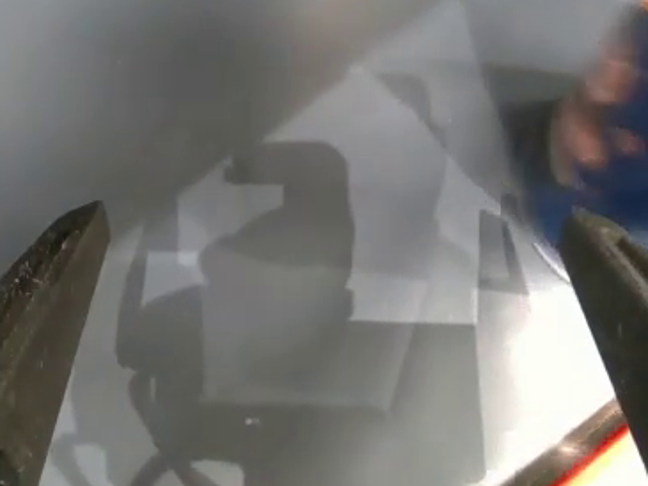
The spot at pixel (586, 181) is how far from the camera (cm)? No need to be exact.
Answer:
Approx. 12 cm
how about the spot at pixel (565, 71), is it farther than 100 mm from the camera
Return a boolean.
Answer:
True
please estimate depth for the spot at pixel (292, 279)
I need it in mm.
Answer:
Approx. 169 mm
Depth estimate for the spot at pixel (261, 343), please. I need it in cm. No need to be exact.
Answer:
Approx. 17 cm
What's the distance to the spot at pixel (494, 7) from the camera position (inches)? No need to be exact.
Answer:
Approx. 7 in
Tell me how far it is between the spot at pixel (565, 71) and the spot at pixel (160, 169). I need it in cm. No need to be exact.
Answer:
Approx. 13 cm
